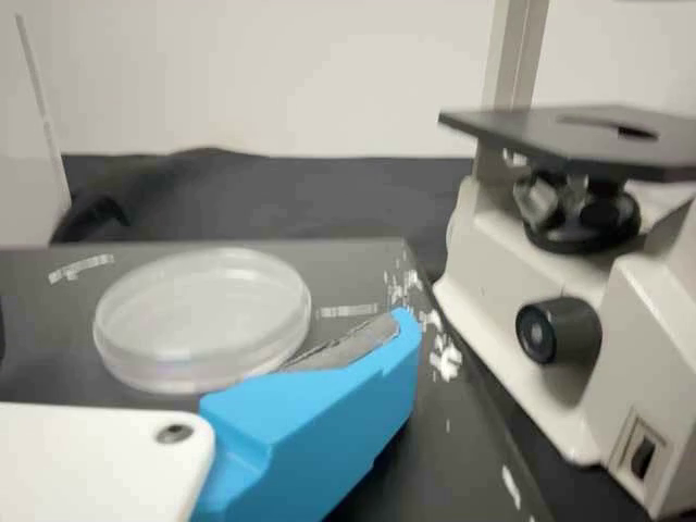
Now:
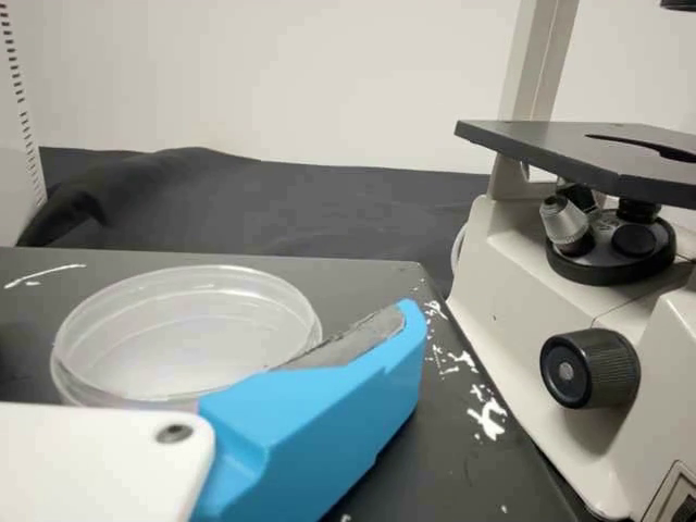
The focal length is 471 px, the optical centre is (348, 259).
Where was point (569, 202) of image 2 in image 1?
[538, 182]
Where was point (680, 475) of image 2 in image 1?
[636, 419]
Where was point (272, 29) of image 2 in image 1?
[273, 28]
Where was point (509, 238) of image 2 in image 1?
[493, 218]
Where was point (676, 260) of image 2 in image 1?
[641, 230]
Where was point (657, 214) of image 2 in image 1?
[623, 188]
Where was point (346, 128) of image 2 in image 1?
[349, 120]
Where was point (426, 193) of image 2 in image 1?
[429, 178]
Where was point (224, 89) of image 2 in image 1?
[230, 89]
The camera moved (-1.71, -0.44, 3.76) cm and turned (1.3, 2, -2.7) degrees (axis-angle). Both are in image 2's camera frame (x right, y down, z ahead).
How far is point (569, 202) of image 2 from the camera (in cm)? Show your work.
Same point in image 1: (538, 182)
Lens distortion: small
Without the rotation = (538, 182) rotated by (-1.3, -2, 2.7) degrees = (522, 202)
Disparity in x = 522 − 569 = -47 px
Pixels from centre = 522 − 348 = 174 px
Depth = (focal length × move right − pixels from centre × move ahead) / disparity = (471 × (-1.71) − 174 × 3.76) / (-47) = (-805.41 − 654.24) / (-47) = -1459.65 / (-47) = 31.1 cm
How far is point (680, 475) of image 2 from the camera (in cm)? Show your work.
Same point in image 1: (636, 419)
Lens distortion: small
Without the rotation = (636, 419) rotated by (-1.3, -2, 2.7) degrees = (608, 441)
Disparity in x = 608 − 680 = -72 px
Pixels from centre = 608 − 348 = 260 px
Depth = (focal length × move right − pixels from centre × move ahead) / disparity = (471 × (-1.71) − 260 × 3.76) / (-72) = (-805.41 − 977.6) / (-72) = -1783.01 / (-72) = 24.8 cm
